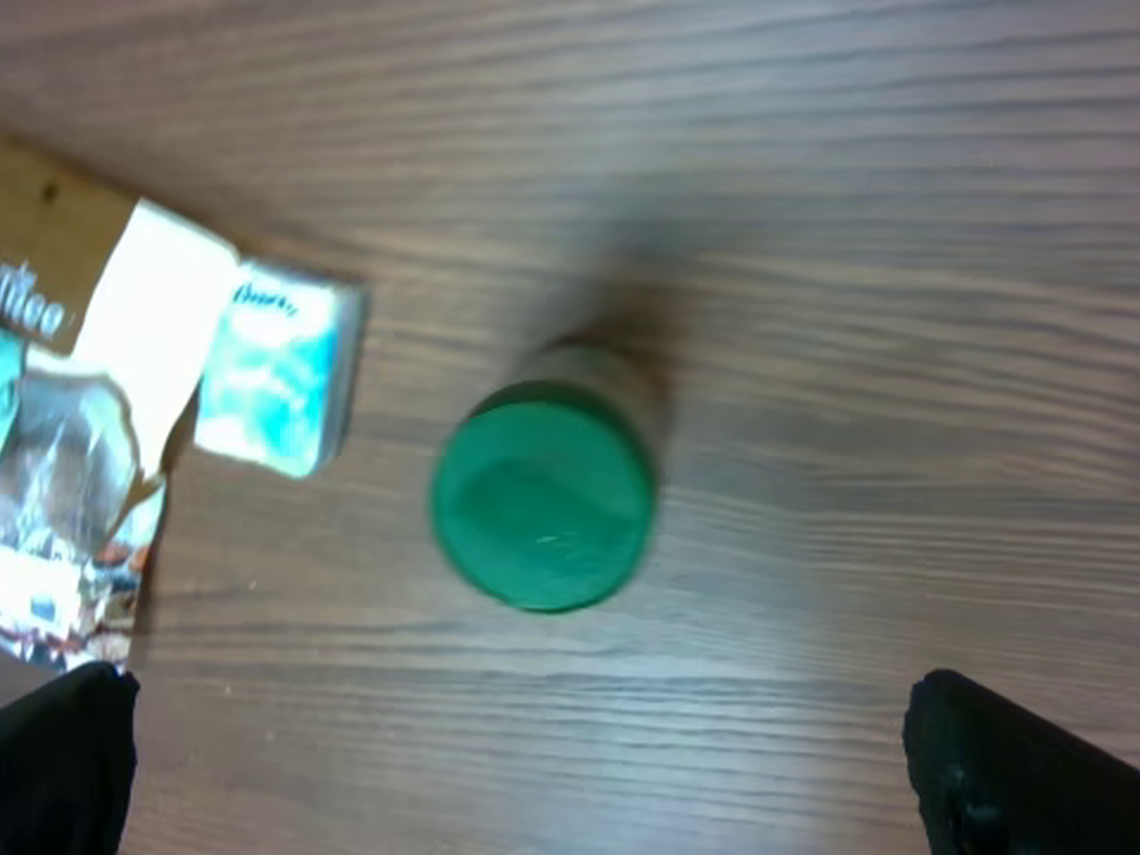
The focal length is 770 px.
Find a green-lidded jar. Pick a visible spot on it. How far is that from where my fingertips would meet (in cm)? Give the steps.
Where the fingertips would meet: pixel (538, 706), depth ≈ 9.5 cm
Green-lidded jar: pixel (542, 490), depth ≈ 21.8 cm
Forward = object depth - fingertip depth = 21.8 - 9.5 = 12.3 cm
Right of the fingertips ≈ 0.1 cm
Down from the fingertips ≈ -1.6 cm
Distance = √(forward² + right² + down²) = √(12.3² + 0.1² + (-1.6)²) = 12.4 cm
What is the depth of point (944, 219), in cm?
25.0
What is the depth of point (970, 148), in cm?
24.3
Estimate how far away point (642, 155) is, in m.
0.264
